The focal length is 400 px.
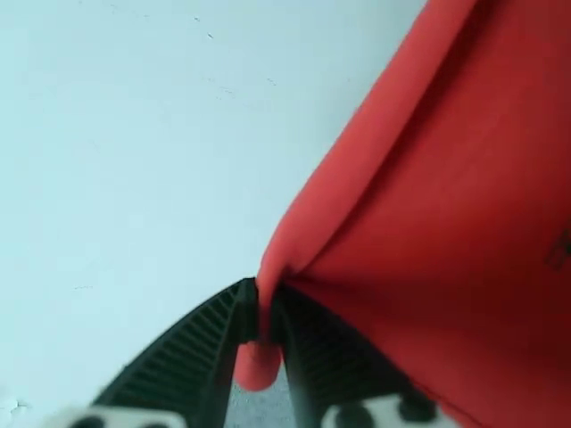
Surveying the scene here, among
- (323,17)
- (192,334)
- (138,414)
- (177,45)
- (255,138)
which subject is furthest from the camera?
(255,138)

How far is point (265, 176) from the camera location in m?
0.311

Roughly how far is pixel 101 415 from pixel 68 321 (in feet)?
0.930

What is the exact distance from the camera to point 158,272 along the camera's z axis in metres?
0.325

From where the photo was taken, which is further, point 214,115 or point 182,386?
point 214,115

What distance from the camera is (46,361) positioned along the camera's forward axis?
1.096 ft

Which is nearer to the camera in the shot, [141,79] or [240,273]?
[141,79]

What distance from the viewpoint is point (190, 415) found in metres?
0.078

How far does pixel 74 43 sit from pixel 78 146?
6.0cm

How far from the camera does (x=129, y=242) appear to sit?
29.9 centimetres

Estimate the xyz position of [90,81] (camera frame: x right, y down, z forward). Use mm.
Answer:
(-108, -75, 226)

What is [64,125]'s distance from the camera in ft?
0.770

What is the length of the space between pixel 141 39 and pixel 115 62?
1.9cm

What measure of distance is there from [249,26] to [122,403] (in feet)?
0.730

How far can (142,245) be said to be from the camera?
30.4 cm

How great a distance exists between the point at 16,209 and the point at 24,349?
0.438 ft

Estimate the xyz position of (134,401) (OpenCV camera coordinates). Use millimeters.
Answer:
(-30, 37, 80)

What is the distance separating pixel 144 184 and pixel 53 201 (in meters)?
0.056

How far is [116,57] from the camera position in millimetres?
224

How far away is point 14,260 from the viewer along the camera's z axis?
0.889ft

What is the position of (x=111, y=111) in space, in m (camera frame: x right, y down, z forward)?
(-0.102, -0.061, 0.240)

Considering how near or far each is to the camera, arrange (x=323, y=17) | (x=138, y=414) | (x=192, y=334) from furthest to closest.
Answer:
(x=323, y=17) → (x=192, y=334) → (x=138, y=414)

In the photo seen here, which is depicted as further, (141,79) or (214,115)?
(214,115)
